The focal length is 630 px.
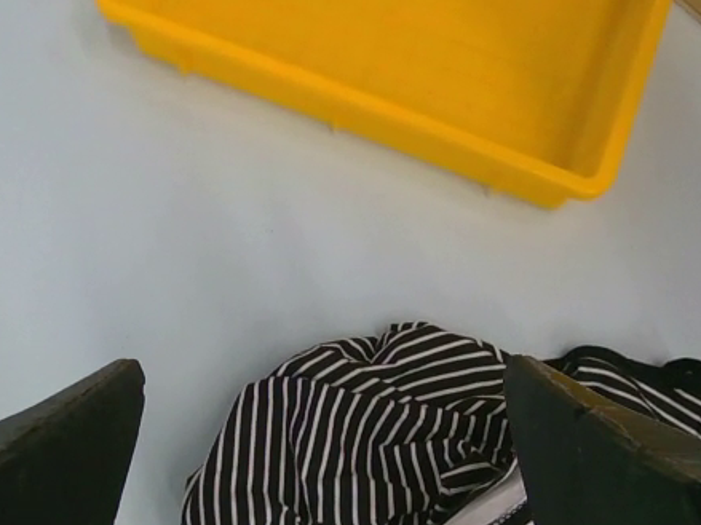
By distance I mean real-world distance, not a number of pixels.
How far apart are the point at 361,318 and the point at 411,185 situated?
0.108 meters

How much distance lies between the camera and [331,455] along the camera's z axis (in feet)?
1.138

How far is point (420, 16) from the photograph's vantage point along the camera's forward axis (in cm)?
51.4

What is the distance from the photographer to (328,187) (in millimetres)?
460

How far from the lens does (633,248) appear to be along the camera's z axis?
457mm

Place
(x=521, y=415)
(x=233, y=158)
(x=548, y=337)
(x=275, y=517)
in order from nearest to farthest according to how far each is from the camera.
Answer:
(x=521, y=415) → (x=275, y=517) → (x=548, y=337) → (x=233, y=158)

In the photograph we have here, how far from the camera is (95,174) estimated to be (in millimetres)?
454

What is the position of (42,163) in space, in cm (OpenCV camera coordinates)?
(-22.8, -7.3, 45.6)

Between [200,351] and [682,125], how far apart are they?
1.318ft

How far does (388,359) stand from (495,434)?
0.257 feet

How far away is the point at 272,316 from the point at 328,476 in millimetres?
124

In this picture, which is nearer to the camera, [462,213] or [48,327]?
[48,327]

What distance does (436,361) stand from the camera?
38.8 centimetres

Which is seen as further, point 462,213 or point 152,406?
point 462,213

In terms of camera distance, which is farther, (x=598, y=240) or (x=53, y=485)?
(x=598, y=240)

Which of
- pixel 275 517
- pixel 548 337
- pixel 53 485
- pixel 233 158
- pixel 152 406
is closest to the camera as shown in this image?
pixel 53 485

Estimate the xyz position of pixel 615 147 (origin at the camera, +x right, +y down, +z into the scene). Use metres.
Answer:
(0.174, -0.075, 0.418)

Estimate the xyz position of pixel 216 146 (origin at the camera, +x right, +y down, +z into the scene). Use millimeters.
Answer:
(-100, -87, 468)

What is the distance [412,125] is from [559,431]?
1.058 ft

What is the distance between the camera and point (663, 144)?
0.487 metres

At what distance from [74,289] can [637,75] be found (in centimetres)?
41.5

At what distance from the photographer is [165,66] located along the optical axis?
48.9 cm

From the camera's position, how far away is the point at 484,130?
0.482m
